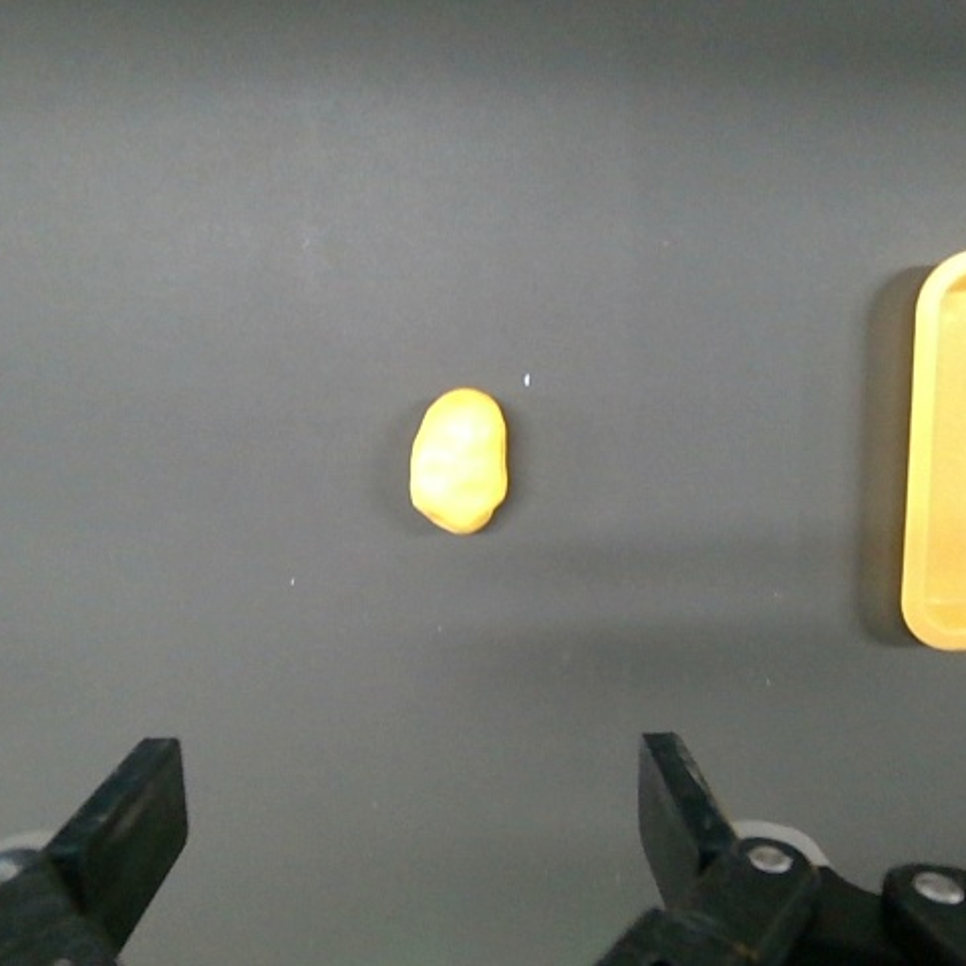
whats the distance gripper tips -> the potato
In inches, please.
13.2

